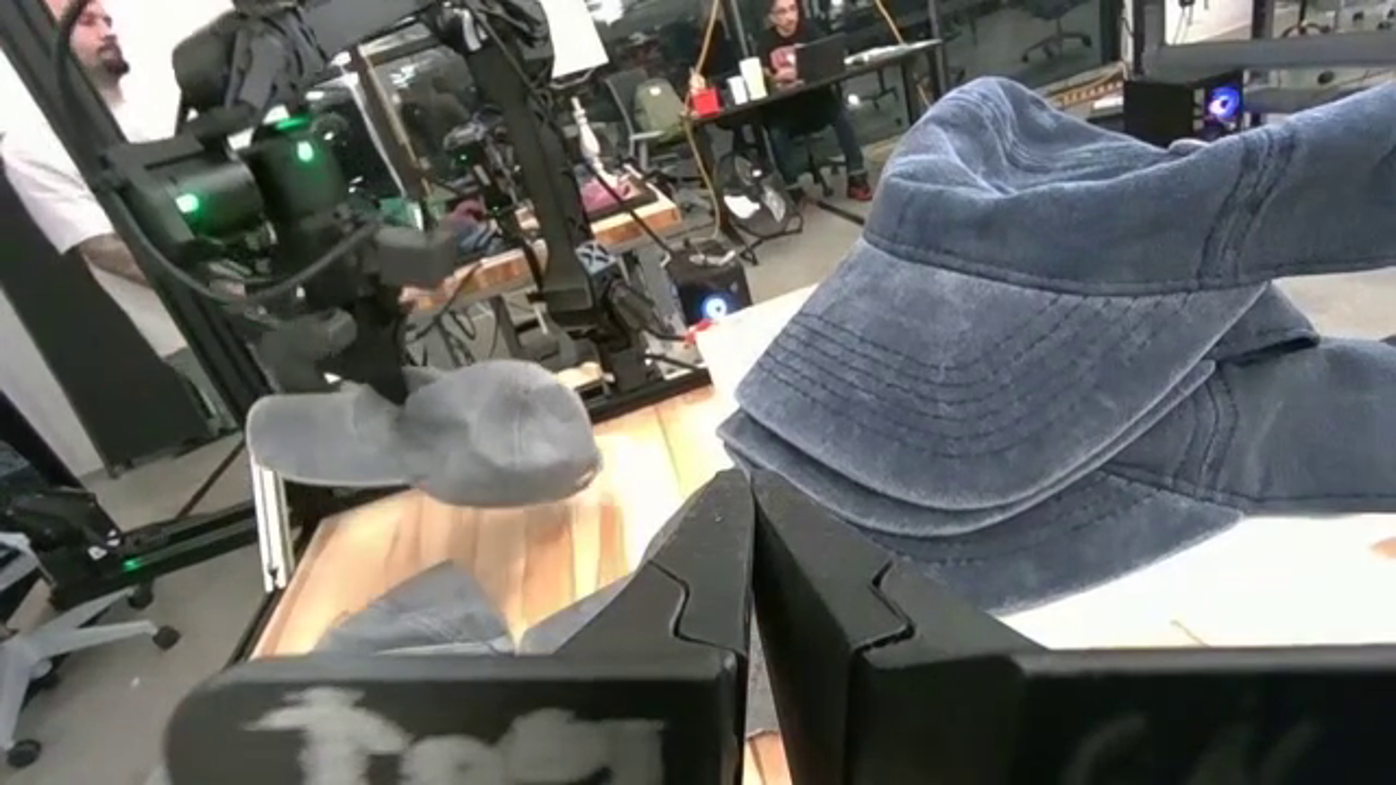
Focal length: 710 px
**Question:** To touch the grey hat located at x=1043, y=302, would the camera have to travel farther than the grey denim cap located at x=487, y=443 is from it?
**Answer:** no

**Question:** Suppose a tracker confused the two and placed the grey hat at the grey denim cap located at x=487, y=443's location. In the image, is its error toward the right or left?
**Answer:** left

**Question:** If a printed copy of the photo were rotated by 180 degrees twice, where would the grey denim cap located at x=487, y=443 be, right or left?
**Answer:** left

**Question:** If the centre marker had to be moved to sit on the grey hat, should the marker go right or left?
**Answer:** right

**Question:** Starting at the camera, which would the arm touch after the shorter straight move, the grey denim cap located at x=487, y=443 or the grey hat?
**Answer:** the grey hat

